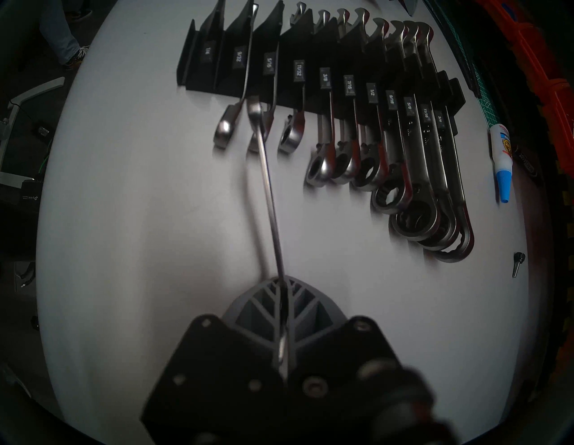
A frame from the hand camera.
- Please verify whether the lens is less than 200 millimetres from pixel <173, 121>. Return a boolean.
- True
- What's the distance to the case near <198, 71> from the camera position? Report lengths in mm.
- 117 millimetres.
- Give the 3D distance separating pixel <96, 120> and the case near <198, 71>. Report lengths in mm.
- 68 millimetres.
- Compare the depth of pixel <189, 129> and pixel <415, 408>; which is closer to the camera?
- Pixel <415, 408>.
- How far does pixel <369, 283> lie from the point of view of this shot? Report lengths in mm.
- 146 millimetres.
